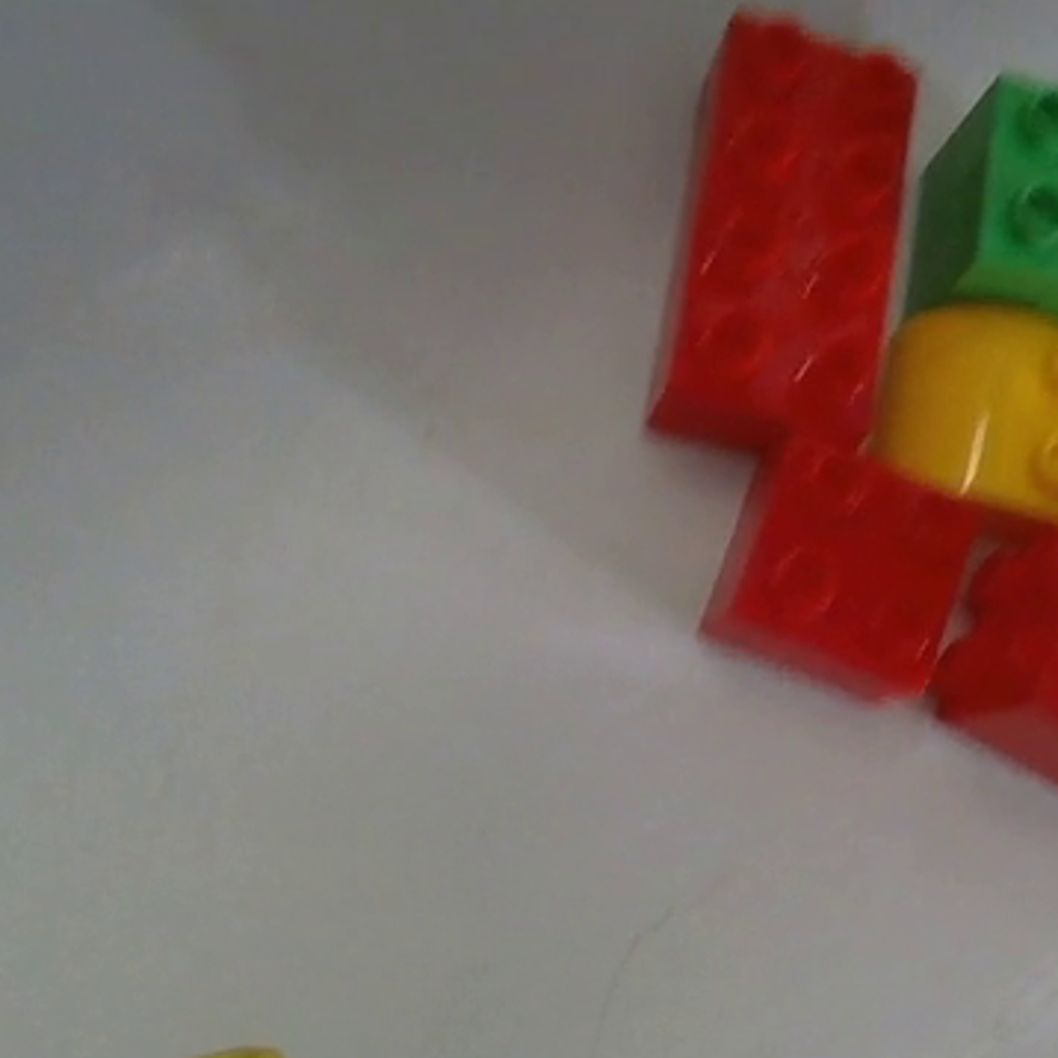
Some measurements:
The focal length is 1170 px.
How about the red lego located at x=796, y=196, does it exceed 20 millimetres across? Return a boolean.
true
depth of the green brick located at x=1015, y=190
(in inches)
~6.8 inches
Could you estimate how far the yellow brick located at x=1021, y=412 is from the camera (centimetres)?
~17.9 centimetres
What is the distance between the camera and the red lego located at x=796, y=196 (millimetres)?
~172 millimetres
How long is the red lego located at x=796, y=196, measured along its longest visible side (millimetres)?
~65 millimetres
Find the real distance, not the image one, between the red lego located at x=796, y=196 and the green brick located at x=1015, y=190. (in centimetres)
~3.3 centimetres
